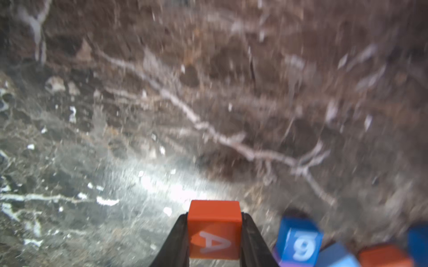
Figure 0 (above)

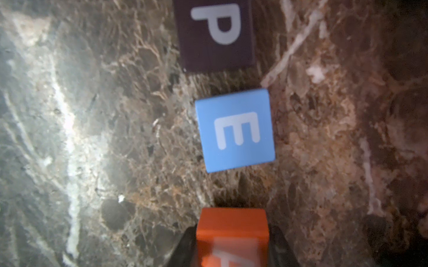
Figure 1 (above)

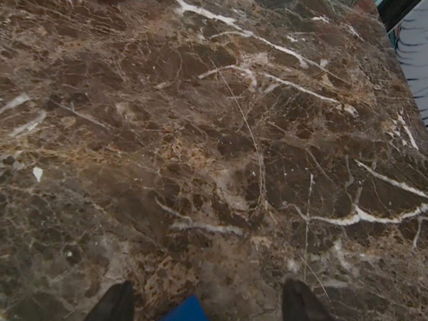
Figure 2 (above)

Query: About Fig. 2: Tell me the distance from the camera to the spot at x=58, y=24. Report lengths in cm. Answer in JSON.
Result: {"answer_cm": 20.5}
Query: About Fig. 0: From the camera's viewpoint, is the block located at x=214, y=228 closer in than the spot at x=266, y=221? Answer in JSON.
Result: {"answer": true}
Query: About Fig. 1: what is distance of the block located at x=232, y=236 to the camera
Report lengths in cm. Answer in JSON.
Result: {"answer_cm": 8.2}
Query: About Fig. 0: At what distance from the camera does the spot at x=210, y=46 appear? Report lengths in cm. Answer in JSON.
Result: {"answer_cm": 11.7}
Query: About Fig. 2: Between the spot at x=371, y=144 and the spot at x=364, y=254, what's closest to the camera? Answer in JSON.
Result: {"answer": "spot at x=364, y=254"}
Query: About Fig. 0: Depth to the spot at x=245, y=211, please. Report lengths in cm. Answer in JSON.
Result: {"answer_cm": 13.9}
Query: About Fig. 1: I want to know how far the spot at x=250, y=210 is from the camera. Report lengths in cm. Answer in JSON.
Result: {"answer_cm": 9.2}
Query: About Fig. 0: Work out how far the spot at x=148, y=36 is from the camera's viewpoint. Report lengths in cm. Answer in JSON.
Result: {"answer_cm": 11.7}
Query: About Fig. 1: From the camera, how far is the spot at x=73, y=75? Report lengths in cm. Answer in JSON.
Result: {"answer_cm": 9.3}
